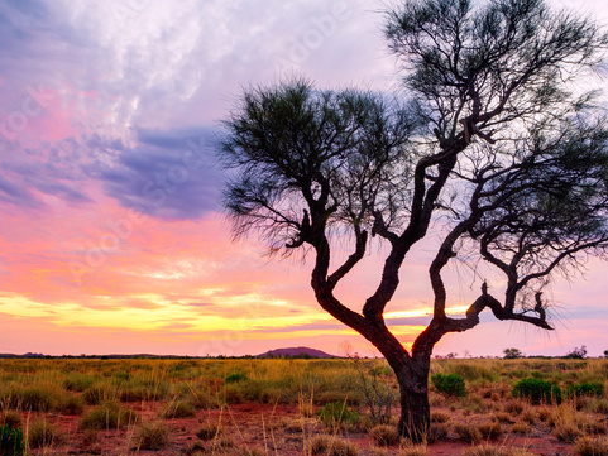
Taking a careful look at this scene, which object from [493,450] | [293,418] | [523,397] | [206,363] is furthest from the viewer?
[206,363]

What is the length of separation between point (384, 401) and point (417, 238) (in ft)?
17.4

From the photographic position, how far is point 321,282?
11.7m

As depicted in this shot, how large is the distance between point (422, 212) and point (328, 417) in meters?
5.03

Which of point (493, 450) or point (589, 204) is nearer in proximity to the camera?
point (493, 450)

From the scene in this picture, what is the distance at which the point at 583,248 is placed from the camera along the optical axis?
1219 centimetres

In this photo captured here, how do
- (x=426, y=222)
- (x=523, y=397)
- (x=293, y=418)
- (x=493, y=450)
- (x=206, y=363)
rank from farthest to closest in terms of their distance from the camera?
(x=206, y=363) → (x=523, y=397) → (x=293, y=418) → (x=426, y=222) → (x=493, y=450)

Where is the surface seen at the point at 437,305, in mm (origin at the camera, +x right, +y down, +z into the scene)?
(2761, 1596, 11750)

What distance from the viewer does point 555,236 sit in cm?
1212

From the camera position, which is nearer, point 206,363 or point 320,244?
point 320,244

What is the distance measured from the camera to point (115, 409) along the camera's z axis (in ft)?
41.2

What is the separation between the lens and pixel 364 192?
12.1m

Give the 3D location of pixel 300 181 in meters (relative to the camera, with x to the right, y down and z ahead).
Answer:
(-0.12, -1.03, 11.73)

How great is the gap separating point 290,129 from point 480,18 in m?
4.47

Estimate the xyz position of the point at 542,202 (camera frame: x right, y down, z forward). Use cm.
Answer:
(500, -56, 1196)

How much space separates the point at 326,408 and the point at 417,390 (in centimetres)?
274

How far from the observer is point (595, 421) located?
13536 millimetres

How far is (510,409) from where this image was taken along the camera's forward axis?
16.1m

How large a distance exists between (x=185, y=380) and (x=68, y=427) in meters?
10.6

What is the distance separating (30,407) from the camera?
45.5ft

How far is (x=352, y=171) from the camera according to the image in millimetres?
12065

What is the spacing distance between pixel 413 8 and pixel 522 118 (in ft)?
10.8
